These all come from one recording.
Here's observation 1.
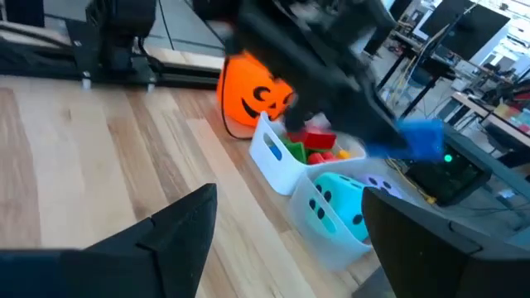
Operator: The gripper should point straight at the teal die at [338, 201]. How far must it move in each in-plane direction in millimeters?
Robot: right 89; down 140
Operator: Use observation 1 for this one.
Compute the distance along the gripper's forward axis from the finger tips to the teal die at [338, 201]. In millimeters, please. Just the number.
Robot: 223
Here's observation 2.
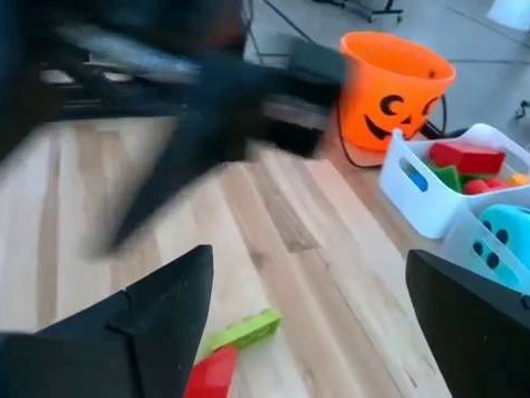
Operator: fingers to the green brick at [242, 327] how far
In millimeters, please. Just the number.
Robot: 206
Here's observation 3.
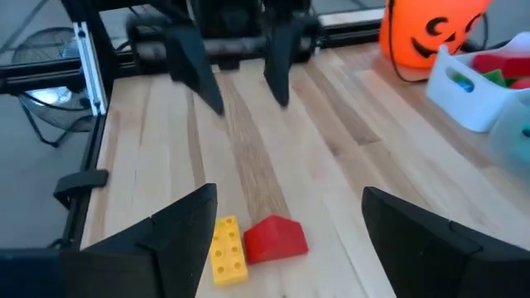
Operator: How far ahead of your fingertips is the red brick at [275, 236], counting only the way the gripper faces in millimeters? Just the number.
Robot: 119
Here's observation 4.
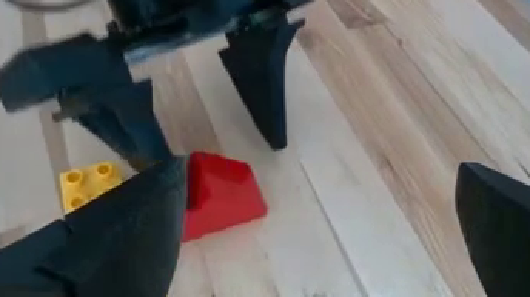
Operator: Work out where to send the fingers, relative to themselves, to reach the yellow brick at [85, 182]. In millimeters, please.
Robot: left 115; down 85; forward 141
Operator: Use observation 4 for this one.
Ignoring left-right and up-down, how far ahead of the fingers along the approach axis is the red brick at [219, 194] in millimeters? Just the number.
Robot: 137
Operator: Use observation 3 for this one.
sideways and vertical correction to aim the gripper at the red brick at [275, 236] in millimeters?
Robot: left 1; down 114
